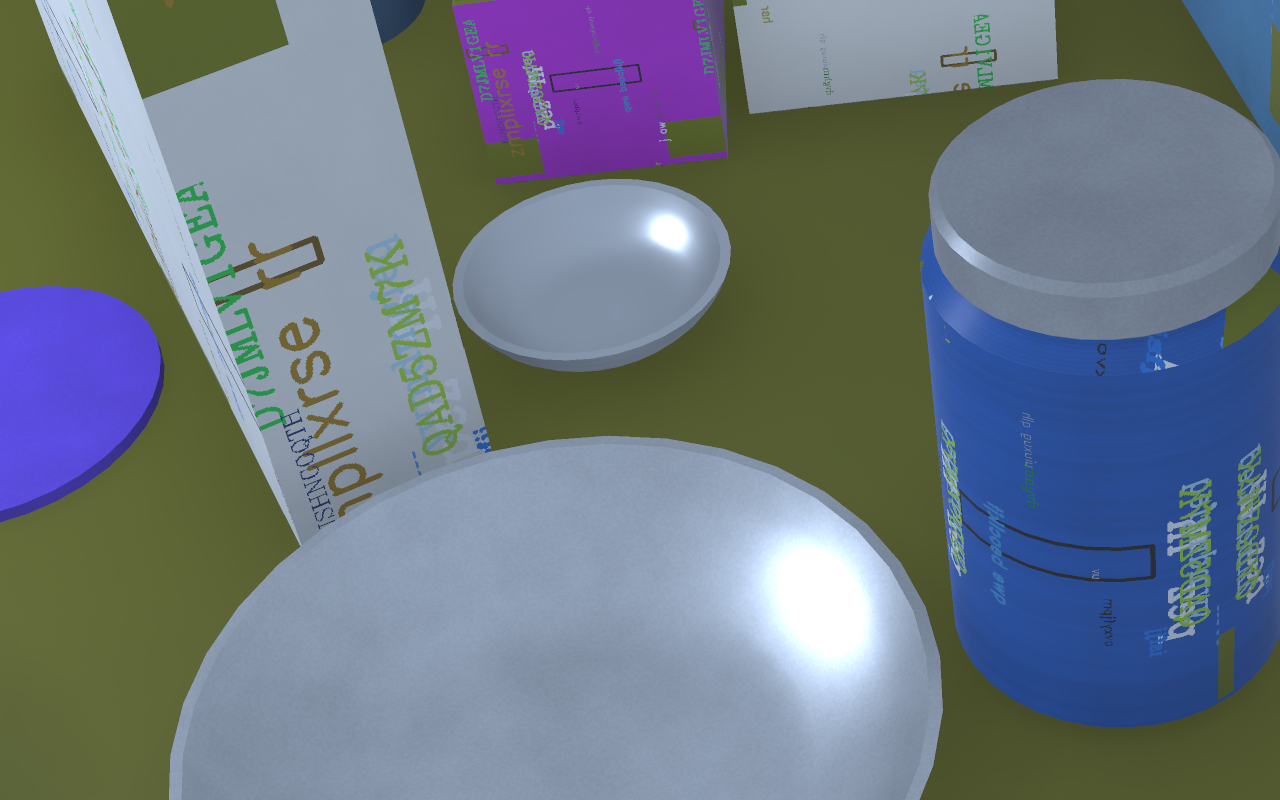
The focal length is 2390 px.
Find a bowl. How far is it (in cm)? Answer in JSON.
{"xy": [592, 274], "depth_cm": 70.7}
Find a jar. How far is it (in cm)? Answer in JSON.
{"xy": [1109, 397], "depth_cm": 48.3}
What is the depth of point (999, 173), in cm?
50.0
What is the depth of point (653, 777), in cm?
56.5
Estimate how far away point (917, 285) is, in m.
0.69
